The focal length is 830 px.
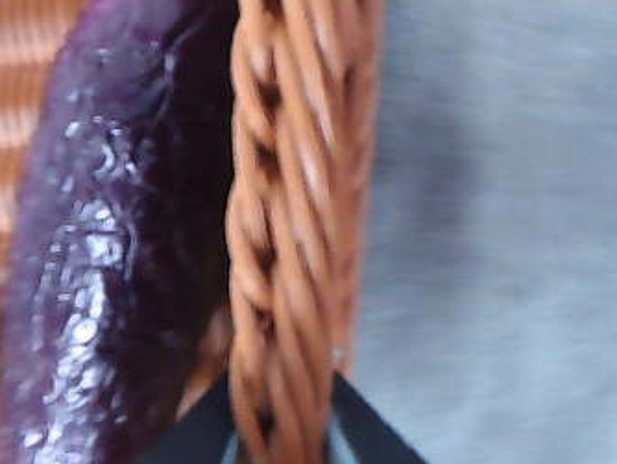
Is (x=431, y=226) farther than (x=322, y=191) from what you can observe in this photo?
Yes

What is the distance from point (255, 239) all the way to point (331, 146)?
0.02m

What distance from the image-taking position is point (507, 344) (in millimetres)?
182

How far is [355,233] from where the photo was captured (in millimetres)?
135

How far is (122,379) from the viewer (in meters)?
0.14

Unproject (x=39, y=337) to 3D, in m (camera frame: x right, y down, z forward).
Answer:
(-0.046, 0.018, 0.141)

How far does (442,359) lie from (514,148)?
0.05 meters

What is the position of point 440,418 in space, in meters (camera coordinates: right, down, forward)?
(0.030, 0.042, 0.189)

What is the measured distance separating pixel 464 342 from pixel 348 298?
0.06 m

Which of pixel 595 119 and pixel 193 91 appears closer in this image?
pixel 193 91

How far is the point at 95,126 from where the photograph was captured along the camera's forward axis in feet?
0.46

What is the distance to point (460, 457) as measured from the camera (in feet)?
0.61

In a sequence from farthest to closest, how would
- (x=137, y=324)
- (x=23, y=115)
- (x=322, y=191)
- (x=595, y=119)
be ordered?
(x=23, y=115)
(x=595, y=119)
(x=137, y=324)
(x=322, y=191)

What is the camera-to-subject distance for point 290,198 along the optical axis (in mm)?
109

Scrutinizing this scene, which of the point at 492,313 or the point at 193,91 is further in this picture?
the point at 492,313

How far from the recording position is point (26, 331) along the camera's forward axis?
144 mm

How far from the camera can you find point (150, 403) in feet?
0.46

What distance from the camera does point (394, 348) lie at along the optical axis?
194 millimetres

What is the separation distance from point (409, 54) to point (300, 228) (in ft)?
0.32

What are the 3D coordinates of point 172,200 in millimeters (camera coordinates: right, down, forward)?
(-23, -5, 141)

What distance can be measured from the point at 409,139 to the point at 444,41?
23 millimetres

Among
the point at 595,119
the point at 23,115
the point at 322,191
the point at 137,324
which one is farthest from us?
the point at 23,115

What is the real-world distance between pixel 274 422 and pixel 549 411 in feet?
0.29
